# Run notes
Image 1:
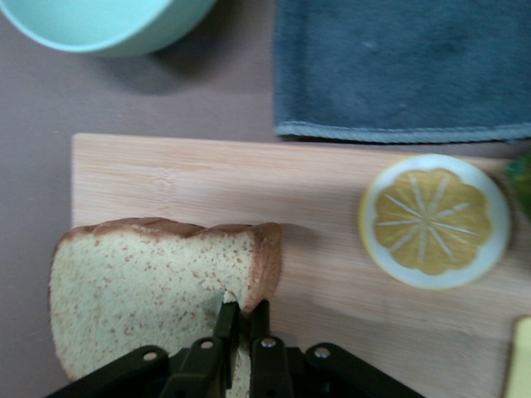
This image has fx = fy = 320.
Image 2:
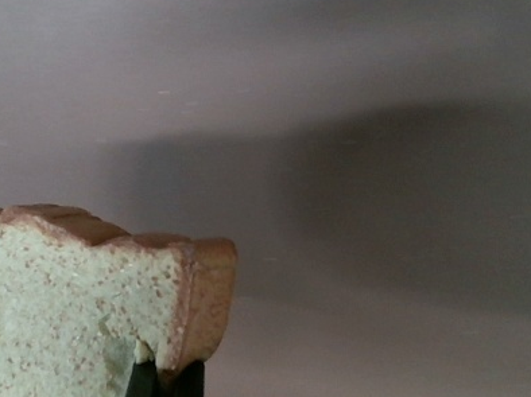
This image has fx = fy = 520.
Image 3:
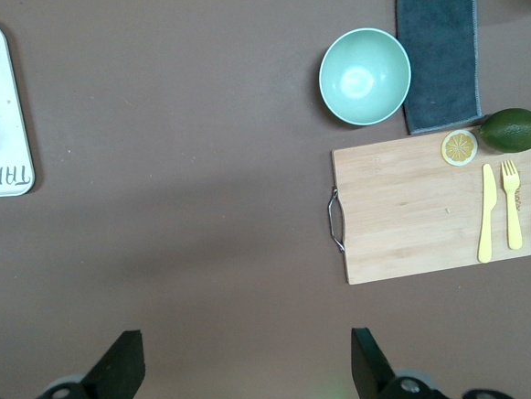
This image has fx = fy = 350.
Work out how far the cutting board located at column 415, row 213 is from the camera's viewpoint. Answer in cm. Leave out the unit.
58.5
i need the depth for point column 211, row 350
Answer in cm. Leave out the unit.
64.2
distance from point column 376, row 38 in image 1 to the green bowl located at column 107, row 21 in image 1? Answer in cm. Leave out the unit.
14.6
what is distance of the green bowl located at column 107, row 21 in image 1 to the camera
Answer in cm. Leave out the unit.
17.8
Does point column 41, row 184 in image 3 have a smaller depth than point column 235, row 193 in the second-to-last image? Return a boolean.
false
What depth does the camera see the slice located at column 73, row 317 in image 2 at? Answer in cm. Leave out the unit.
16.6
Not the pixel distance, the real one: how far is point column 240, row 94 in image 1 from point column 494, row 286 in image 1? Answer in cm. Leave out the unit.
15.0
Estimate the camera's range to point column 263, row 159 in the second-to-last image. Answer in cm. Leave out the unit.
29.9
